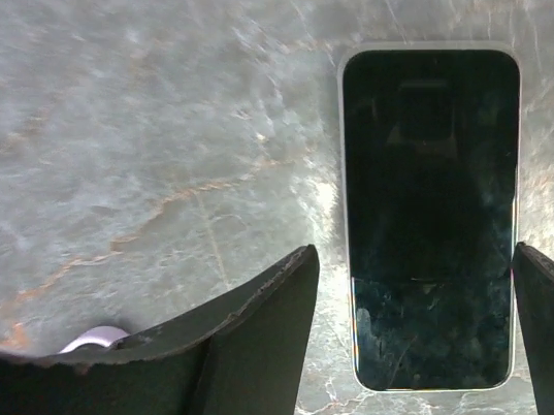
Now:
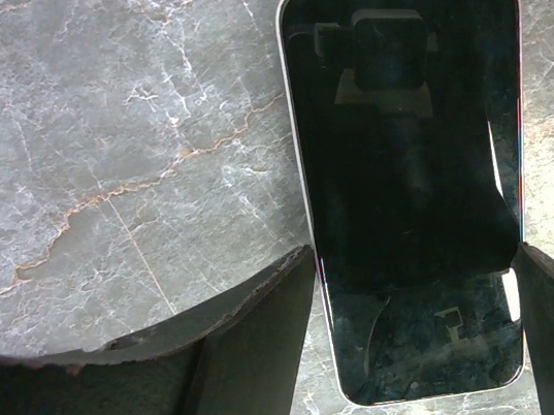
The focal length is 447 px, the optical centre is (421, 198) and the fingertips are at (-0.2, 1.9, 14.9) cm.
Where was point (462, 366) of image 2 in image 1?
[458, 364]
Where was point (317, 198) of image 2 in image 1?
[354, 210]
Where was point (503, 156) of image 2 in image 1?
[504, 187]
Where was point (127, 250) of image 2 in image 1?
[203, 236]
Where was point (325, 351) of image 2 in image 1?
[348, 339]
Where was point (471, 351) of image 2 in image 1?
[468, 351]
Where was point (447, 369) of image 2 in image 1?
[445, 365]
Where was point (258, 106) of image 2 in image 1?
[328, 133]
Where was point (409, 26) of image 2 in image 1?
[438, 85]
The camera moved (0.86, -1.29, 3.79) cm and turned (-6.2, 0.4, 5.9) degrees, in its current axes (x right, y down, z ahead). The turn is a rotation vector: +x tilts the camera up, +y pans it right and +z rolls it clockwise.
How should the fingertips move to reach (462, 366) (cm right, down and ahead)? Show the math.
Match in image 1: (458, 364)
Lens distortion: small
Without the rotation = (458, 364) rotated by (6.2, -0.4, -5.9) degrees = (468, 307)
Shift in y = 307 − 366 = -59 px
Pixels from centre = 307 − 198 = 109 px
Depth = (focal length × move down − pixels from centre × move ahead) ÷ shift = (447 × (-1.29) − 109 × 3.79) ÷ (-59) = (-576.63 − 413.11) ÷ (-59) = -989.74 ÷ (-59) = 16.8 cm
Right of the camera = (x − centre x) × depth ÷ focal length = (462 − 421) × 16.8 ÷ 447 = 1.5 cm
Down from the camera = (y − centre y) × depth ÷ focal length = (366 − 198) × 16.8 ÷ 447 = 6.3 cm
From the fingertips = (right, down, depth) − fingertips = (1.5, 6.3, 16.8) − (-0.2, 1.9, 14.9) = (1.7, 4.4, 1.9) cm
Is that point where the fingertips would close? no
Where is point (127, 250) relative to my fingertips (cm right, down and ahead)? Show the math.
Match in image 1: (203, 236)
Lens distortion: small
Without the rotation = (203, 236) rotated by (6.2, -0.4, -5.9) degrees = (203, 210)
Shift in x = 203 − 127 = 76 px
Pixels from centre = 203 − 421 = -218 px
Depth = (focal length × move right − pixels from centre × move ahead) ÷ shift = (447 × 0.86 − (-218) × 3.79) ÷ 76 = (384.42 − (-826.22)) ÷ 76 = 1210.64 ÷ 76 = 15.9 cm
Right of the camera ≈ -10.6 cm
Down from the camera ≈ 1.9 cm
From the fingertips = (right, down, depth) − fingertips = (-10.6, 1.9, 15.9) − (-0.2, 1.9, 14.9) = (-10.4, 0.0, 1.0) cm
Is that point where the fingertips would close? no
